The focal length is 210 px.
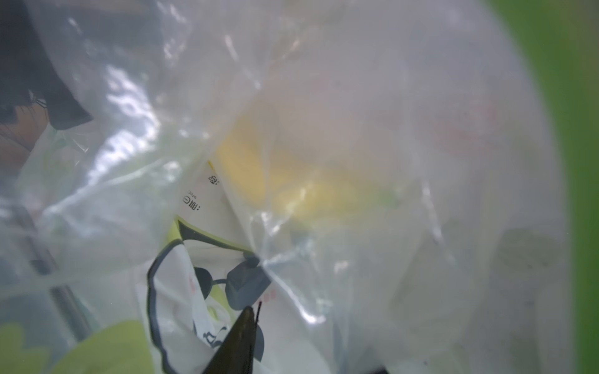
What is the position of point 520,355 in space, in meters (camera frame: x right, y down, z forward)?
(0.140, 0.092, 0.129)

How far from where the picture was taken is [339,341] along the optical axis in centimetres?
7.7

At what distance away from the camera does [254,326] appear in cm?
8.9

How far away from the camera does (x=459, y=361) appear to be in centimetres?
13.8

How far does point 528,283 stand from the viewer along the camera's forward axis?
13.3 cm

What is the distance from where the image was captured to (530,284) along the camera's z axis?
0.133m

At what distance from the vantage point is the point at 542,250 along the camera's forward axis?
134 mm

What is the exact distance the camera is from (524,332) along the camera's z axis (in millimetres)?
130

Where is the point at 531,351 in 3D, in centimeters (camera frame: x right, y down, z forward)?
(14.6, 8.9, 12.8)

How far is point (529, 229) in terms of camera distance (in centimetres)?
13.7

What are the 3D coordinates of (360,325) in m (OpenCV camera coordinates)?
(0.049, 0.090, 0.155)

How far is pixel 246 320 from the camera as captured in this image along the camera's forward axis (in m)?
0.082
